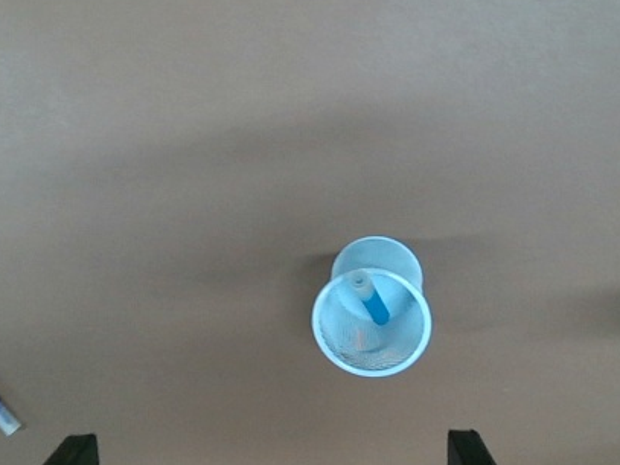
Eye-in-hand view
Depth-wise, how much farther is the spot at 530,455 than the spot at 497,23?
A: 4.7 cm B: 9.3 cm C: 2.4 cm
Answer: B
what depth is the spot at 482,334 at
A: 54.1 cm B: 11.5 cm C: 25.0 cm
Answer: A
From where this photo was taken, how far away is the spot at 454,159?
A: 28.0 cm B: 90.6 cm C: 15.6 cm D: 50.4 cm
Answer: D
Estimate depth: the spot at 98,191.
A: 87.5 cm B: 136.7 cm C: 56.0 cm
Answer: C
